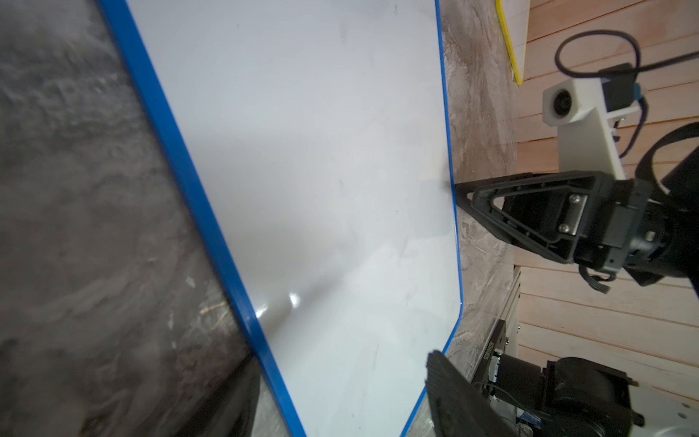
Tell which is farther away: point 400,108 or point 132,323.
point 400,108
How far off is point 151,123 from whoever took this picture? No need to be exact.
69 mm
What depth would a depth sensor at the camera report for point 585,269? No need to be exact.
189 mm
Depth-wise, which is further back, point 481,99 or point 314,125?
point 481,99
camera to point 320,371 distance pls
No need to be exact.
123 mm
